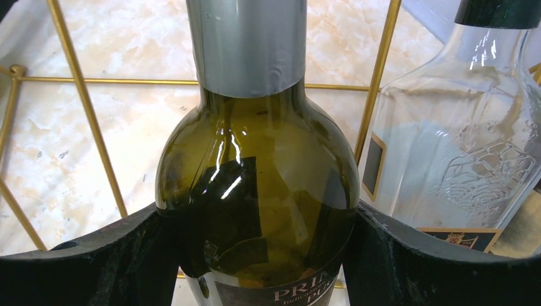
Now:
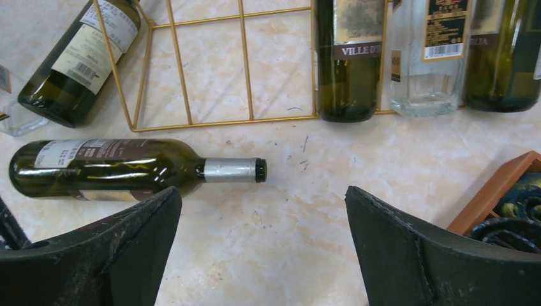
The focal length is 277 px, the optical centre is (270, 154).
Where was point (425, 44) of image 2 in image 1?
hidden
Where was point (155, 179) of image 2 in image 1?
out of view
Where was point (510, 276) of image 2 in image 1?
on the gripper
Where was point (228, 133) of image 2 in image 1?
hidden
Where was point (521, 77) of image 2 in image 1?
out of view
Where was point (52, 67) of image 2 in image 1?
out of view
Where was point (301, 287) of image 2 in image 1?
out of view
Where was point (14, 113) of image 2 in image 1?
out of view
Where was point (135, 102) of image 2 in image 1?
out of view
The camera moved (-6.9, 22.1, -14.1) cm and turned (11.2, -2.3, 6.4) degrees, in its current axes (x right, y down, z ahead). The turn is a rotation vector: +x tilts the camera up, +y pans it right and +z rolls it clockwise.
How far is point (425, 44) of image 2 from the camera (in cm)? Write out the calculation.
Same point in image 1: hidden, so can't triangulate
Depth by eye ~ 29.0 cm
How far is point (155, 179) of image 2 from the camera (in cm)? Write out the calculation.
Same point in image 1: out of view, so can't triangulate
Depth by eye ~ 29.6 cm
